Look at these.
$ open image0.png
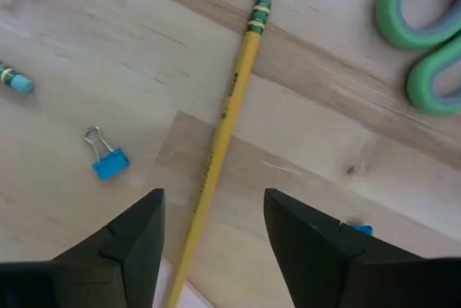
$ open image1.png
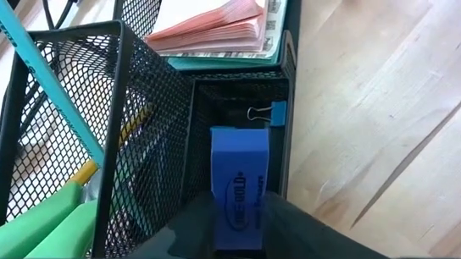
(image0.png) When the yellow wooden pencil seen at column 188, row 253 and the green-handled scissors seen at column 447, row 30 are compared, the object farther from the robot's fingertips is the green-handled scissors.
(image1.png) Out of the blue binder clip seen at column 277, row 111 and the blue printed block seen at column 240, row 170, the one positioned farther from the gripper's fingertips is the blue binder clip.
